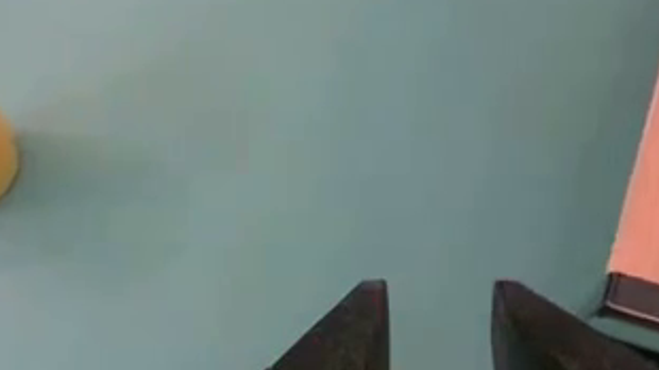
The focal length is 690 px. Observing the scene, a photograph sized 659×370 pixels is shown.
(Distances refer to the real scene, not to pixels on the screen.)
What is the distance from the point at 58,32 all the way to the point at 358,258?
29.0 centimetres

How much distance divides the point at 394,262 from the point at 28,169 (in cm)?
26.6

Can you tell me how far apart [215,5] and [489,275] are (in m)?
0.27

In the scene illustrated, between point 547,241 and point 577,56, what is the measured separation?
125mm

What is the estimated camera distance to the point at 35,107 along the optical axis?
50.9 cm

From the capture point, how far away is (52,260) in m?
0.47

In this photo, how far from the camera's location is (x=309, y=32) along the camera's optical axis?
1.577 ft

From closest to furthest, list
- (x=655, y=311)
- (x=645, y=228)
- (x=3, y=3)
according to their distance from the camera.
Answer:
(x=655, y=311), (x=645, y=228), (x=3, y=3)

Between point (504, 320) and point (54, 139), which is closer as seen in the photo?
point (504, 320)

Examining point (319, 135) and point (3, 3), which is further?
point (3, 3)

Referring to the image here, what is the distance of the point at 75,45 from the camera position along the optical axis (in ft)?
1.71

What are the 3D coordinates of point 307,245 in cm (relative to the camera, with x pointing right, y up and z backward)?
(-1.3, -3.8, -43.1)

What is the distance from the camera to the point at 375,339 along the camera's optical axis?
8.3 cm

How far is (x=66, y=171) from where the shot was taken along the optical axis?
1.594 ft

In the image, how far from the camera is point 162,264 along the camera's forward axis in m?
0.45

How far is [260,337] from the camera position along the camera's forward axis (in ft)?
1.37

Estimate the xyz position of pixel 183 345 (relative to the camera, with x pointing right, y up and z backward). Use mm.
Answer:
(-88, -98, -426)

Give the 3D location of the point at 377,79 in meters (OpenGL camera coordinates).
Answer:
(0.033, 0.070, -0.458)

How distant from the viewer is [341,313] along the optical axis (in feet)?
0.29

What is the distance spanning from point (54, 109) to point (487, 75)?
0.31 meters

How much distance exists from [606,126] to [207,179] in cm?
25.8

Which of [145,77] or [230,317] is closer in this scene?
[230,317]

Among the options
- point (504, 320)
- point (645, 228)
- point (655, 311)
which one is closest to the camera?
point (504, 320)
